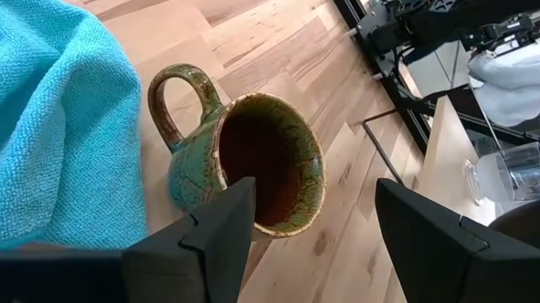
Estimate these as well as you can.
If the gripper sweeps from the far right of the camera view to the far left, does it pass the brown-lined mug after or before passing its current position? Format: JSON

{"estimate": "after"}

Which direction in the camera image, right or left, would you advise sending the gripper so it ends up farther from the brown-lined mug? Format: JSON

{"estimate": "right"}

